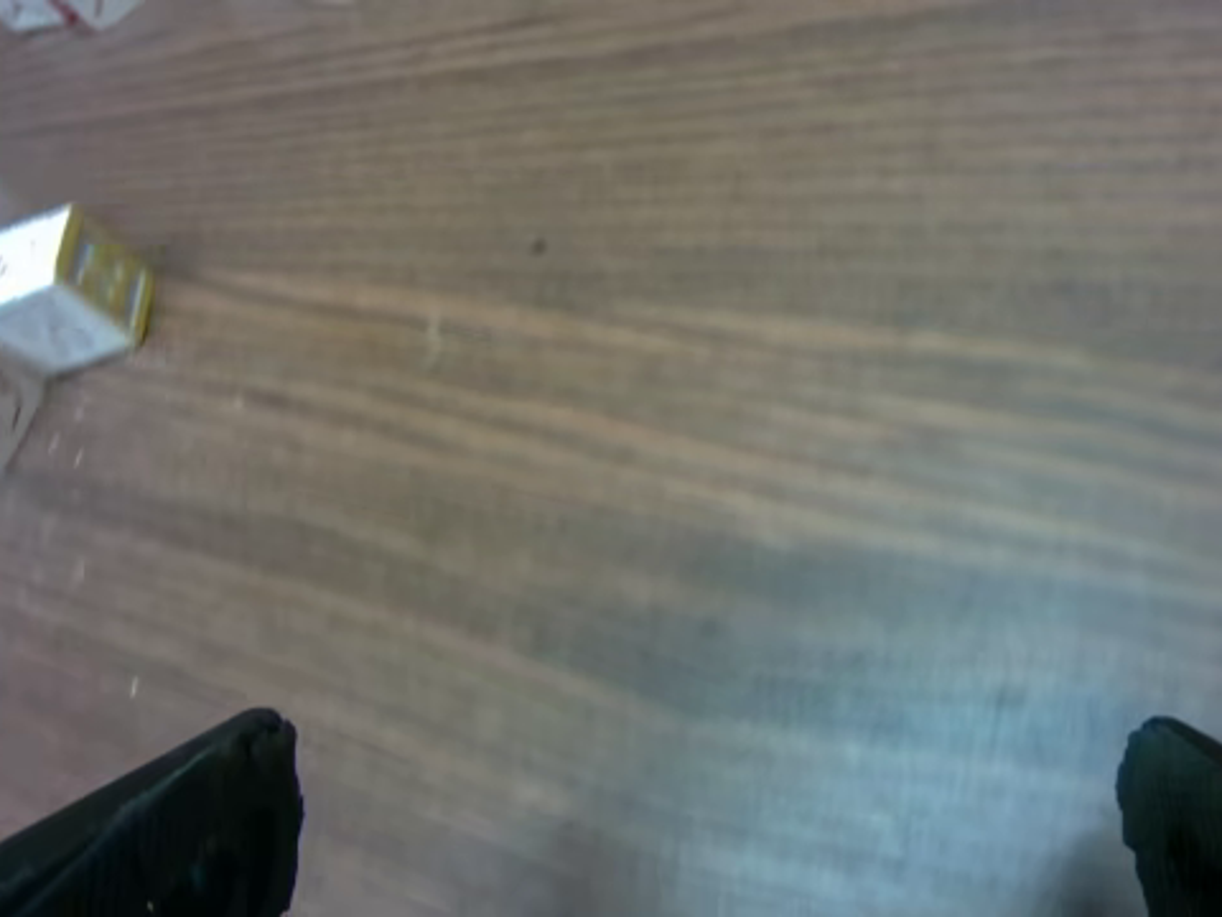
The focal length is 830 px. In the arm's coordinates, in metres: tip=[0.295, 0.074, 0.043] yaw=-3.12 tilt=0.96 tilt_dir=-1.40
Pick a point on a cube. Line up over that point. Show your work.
Cube: pixel (54, 291)
Spot straight below the gripper: (790, 811)
Error right in the picture ≈ -0.191 m
Error up in the picture ≈ 0.128 m
Picture right, in the arm's axes = (cos(yaw), sin(yaw)) = (cos(-3.12), sin(-3.12)) = (-1.000, -0.022)
Picture up, in the arm's axes = (-sin(yaw), cos(yaw)) = (0.022, -1.000)
Move = error right · picture right + error up · picture up = -0.191 · (-1.000, -0.022) + 0.128 · (0.022, -1.000) = (0.194, -0.124) m
Target = tip + move = (0.295, 0.074) + (0.194, -0.124) = (0.489, -0.050) m
Length of the move = √(0.194² + (-0.124)²) = 0.230 m
Lined up to begin with (within 0.02 m)? 0.230 ≥ 0.02, so no
